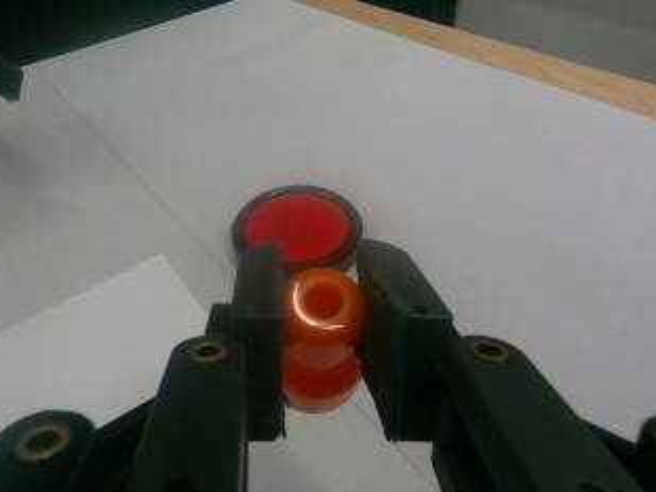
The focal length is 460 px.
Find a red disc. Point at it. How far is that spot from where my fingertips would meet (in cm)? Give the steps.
Where the fingertips would meet: pixel (316, 279), depth ≈ 11.2 cm
Red disc: pixel (298, 226), depth ≈ 24.3 cm
Forward = object depth - fingertip depth = 24.3 - 11.2 = 13.1 cm
Right of the fingertips ≈ 0.1 cm
Down from the fingertips ≈ -2.0 cm
Straight-line distance = √(forward² + right² + down²) = √(13.1² + 0.1² + (-2.0)²) = 13.3 cm
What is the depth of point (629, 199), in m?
0.256
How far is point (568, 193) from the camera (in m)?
0.264
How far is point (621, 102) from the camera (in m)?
0.361
